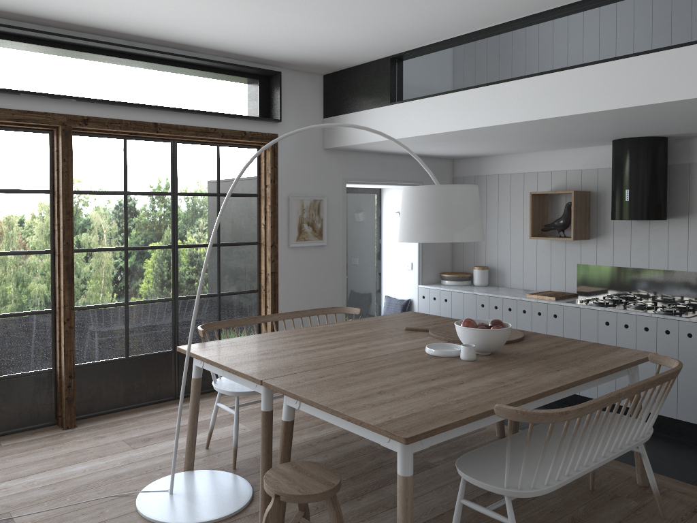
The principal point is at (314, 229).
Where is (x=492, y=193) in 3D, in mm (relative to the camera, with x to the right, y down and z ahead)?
(1919, -389, 6464)

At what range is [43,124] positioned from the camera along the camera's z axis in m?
4.21

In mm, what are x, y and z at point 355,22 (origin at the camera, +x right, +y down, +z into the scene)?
(281, -1414, 4106)

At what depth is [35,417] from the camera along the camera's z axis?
14.2ft

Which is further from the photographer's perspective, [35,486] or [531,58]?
[531,58]

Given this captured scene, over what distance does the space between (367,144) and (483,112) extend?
132 cm

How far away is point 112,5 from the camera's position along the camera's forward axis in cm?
375

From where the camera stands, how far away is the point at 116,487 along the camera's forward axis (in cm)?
339

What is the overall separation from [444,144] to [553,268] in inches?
68.3

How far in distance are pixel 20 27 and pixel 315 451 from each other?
3.42 meters

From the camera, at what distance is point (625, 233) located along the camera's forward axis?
5.37m

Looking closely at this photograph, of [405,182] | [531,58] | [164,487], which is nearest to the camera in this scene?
[164,487]

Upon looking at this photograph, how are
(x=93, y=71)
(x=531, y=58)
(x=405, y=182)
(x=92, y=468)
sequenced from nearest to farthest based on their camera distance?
(x=92, y=468) → (x=531, y=58) → (x=93, y=71) → (x=405, y=182)

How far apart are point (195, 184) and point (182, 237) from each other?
0.46 m

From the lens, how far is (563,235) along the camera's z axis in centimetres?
583

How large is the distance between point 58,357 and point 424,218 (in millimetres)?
2920

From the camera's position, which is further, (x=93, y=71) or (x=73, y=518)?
(x=93, y=71)

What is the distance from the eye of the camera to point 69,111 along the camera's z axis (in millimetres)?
4280

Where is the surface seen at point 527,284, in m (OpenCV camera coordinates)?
(2.19, 0.56, 6.15)

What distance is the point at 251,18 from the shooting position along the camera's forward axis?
4.01 metres

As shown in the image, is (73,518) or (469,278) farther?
(469,278)

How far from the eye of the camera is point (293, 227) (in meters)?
5.48

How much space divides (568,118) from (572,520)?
237 centimetres
